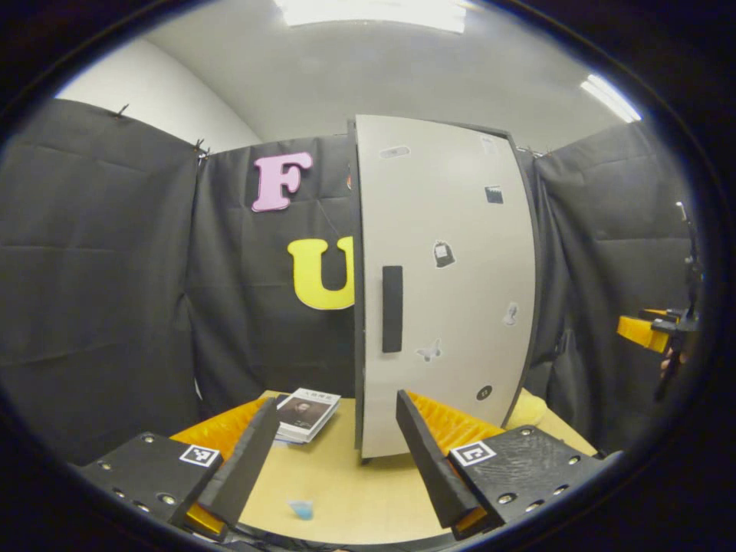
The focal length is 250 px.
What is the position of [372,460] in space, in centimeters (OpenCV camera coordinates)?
(3.9, 60.1, 51.7)

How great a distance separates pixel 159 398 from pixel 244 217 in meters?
0.999

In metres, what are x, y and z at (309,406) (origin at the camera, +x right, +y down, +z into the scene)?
(-0.178, 0.487, 0.678)

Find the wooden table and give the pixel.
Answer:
(345, 483)

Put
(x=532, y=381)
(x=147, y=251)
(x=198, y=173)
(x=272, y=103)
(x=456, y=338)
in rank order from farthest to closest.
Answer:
(x=272, y=103)
(x=198, y=173)
(x=532, y=381)
(x=147, y=251)
(x=456, y=338)

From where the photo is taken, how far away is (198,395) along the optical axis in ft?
2.678

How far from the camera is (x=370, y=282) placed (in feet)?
1.428

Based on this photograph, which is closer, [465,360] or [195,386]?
[465,360]

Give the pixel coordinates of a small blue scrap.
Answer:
(302, 507)

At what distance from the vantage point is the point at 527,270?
46.2 cm

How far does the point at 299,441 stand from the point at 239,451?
674 mm

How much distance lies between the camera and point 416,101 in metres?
2.005

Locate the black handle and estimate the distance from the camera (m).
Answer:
[391, 309], 0.429 m

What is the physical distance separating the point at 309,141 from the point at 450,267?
1.082 meters

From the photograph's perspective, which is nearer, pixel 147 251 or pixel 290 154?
pixel 147 251

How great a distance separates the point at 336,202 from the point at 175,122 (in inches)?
69.04

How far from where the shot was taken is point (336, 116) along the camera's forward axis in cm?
228.2

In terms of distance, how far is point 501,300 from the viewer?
458 mm

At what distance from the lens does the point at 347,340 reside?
37.06 inches

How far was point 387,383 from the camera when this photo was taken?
0.442 metres
